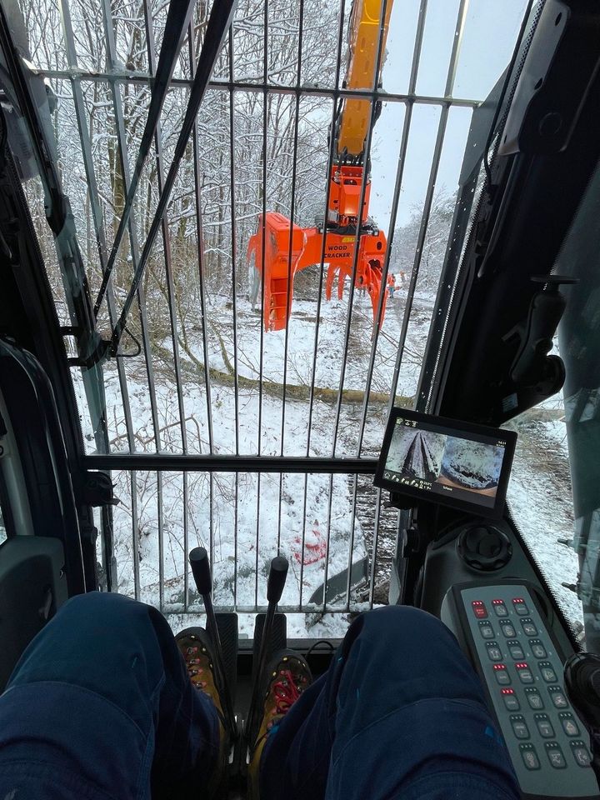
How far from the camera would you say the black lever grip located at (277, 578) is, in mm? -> 1191 millimetres.
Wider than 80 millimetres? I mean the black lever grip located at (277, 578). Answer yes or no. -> No.
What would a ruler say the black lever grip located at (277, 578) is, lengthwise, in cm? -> 10.0 centimetres.
